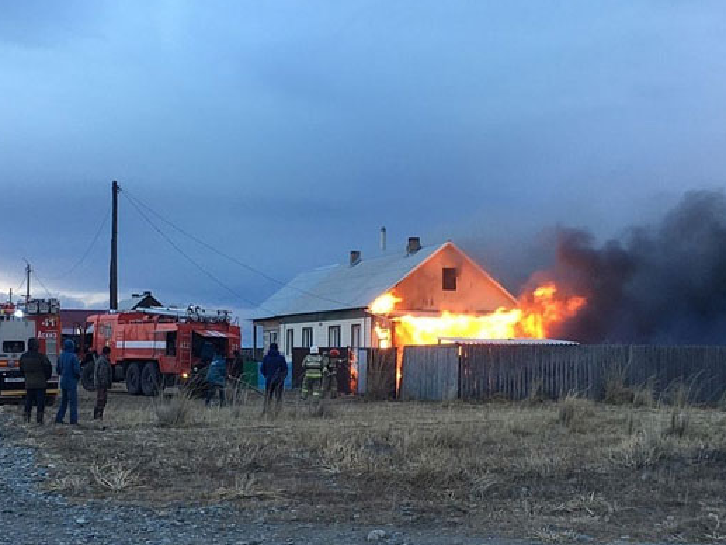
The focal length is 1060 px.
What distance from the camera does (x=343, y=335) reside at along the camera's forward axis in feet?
145

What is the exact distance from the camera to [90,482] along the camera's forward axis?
1186cm

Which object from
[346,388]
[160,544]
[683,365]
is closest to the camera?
[160,544]

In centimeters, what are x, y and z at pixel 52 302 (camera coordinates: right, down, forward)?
(-798, 78, 2708)

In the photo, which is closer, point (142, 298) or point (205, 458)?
point (205, 458)

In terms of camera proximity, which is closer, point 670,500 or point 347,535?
point 347,535

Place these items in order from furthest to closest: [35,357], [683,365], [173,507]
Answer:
[683,365]
[35,357]
[173,507]

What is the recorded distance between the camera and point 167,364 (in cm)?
3278

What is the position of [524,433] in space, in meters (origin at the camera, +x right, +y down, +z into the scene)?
(2.63, 2.62, 17.42)

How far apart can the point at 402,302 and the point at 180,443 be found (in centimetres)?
2722

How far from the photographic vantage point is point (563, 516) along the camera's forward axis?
33.8 feet

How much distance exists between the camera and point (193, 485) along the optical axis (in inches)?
463

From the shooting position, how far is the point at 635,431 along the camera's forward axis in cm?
1694

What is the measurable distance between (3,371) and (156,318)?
825 cm

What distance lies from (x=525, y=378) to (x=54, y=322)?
1276cm

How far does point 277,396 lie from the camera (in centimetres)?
2280

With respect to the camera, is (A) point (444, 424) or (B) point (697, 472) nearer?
(B) point (697, 472)

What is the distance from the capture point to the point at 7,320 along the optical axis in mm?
26416

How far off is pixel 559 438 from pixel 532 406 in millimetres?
10674

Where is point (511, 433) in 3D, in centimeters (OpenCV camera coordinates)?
(240, 260, 1727)

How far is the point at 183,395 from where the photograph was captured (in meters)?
20.9

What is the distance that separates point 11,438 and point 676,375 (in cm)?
1894

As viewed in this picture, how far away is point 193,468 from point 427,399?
61.0 ft
